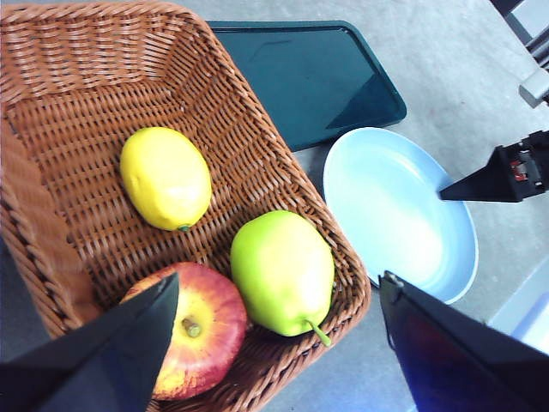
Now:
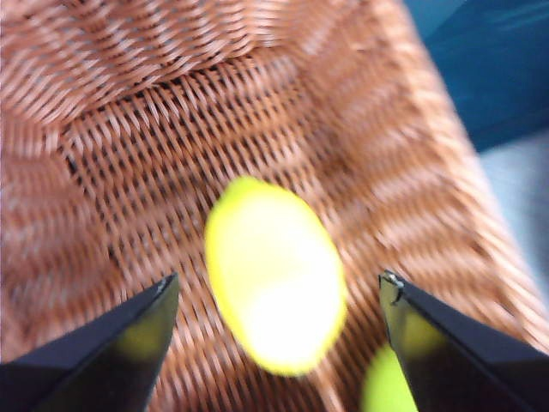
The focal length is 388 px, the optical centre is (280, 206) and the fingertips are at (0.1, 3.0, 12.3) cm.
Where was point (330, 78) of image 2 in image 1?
[192, 97]
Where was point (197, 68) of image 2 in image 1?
[105, 84]
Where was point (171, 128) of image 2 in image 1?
[90, 115]
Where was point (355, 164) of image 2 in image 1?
[214, 143]
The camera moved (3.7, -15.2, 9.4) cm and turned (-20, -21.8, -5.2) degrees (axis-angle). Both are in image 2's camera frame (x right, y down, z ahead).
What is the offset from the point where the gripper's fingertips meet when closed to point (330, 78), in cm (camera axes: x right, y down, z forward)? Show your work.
Match in image 1: (192, 97)
Lens distortion: small
Corrected for the turn = (192, 97) rotated by (20, 21.8, 5.2) degrees = (360, -74)
Disparity in y = -74 - 78 = -152 px
Pixels from centre = -74 - 206 = -280 px
Depth = (focal length × move down - pixels from centre × move ahead) / disparity = (388 × (-15.2) - (-280) × 9.4) / (-152) = (-5897.6 - (-2632)) / (-152) = -3265.6 / (-152) = 21.5 cm
Right of the camera = (x - centre x) × depth / focal length = (330 - 280) × 21.5 / 388 = 2.8 cm
Down from the camera = (y - centre y) × depth / focal length = (78 - 206) × 21.5 / 388 = -7.1 cm
From the fingertips = (right, down, depth) - fingertips = (2.8, -7.1, 21.5) - (0.1, 3.0, 12.3) = (2.7, -10.1, 9.2) cm
Would closing now pinch that exact spot? no
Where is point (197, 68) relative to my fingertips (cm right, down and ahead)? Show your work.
Match in image 1: (105, 84)
Lens distortion: small
Corrected for the turn = (105, 84) rotated by (20, 21.8, 5.2) degrees = (267, -82)
Disparity in y = -82 - 68 = -150 px
Pixels from centre = -82 - 206 = -288 px
Depth = (focal length × move down - pixels from centre × move ahead) / disparity = (388 × (-15.2) - (-288) × 9.4) / (-150) = (-5897.6 - (-2707.2)) / (-150) = -3190.4 / (-150) = 21.3 cm
Right of the camera = (x - centre x) × depth / focal length = (197 - 280) × 21.3 / 388 = -4.6 cm
Down from the camera = (y - centre y) × depth / focal length = (68 - 206) × 21.3 / 388 = -7.6 cm
From the fingertips = (right, down, depth) - fingertips = (-4.6, -7.6, 21.3) - (0.1, 3.0, 12.3) = (-4.7, -10.6, 9.0) cm
Would closing now pinch that exact spot? no
